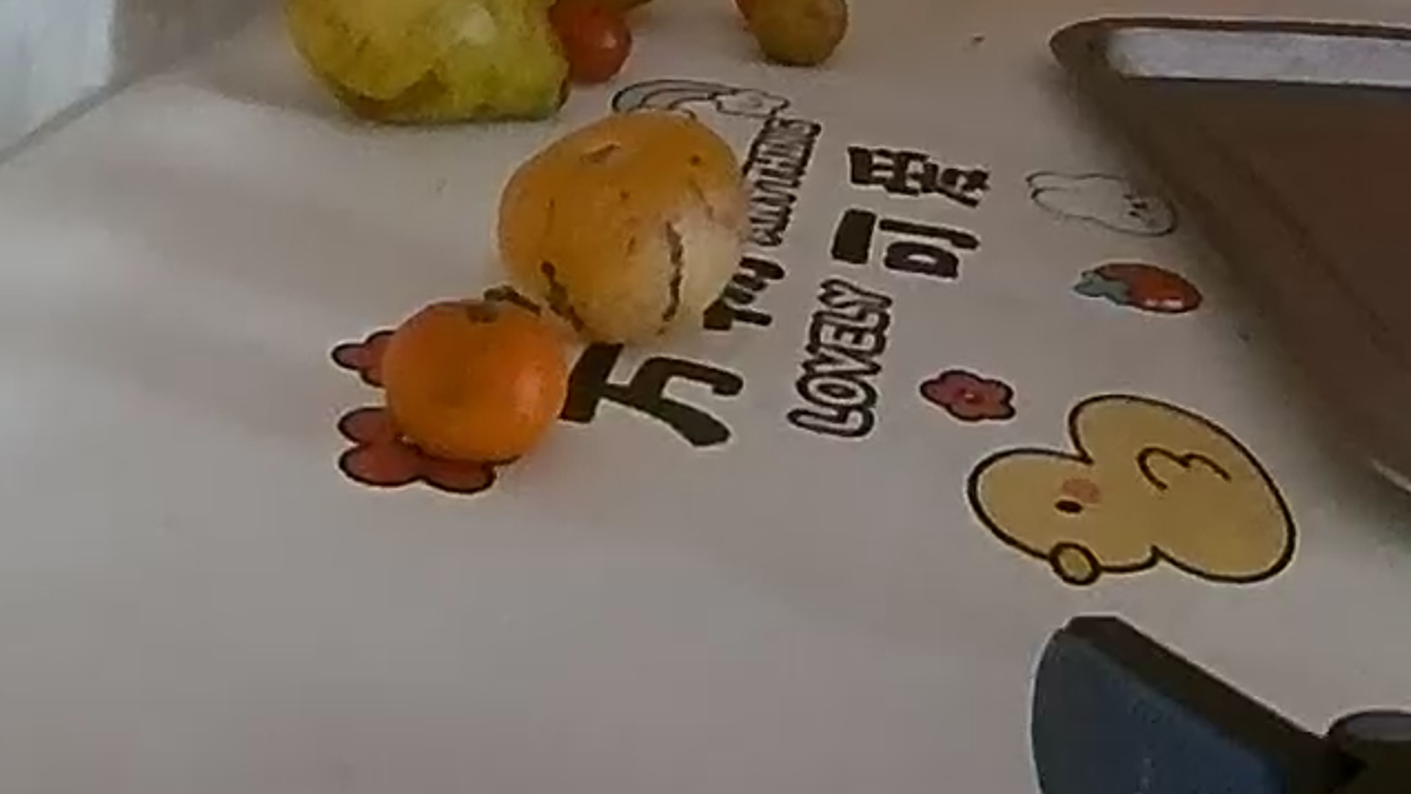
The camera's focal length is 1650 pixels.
Question: Looking from the bottom of the picture upward, is the small orange located at column 475, row 378 seen earlier than the small red tomato located at column 600, row 38? Return JSON.
Answer: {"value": "yes"}

Question: Would it be wrong to say the small orange located at column 475, row 378 is in the right half of the picture? Return JSON.
Answer: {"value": "yes"}

Question: Where would the small orange located at column 475, row 378 land, bottom or top, once the image is given a quarter-turn counterclockwise? Return JSON.
Answer: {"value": "bottom"}

Question: Of the statements the big yellow fruit located at column 624, row 218 is nearer or the small red tomato located at column 600, row 38 is nearer, regarding closeness to the lens, which one is an error? Return JSON.
Answer: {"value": "the small red tomato is nearer"}

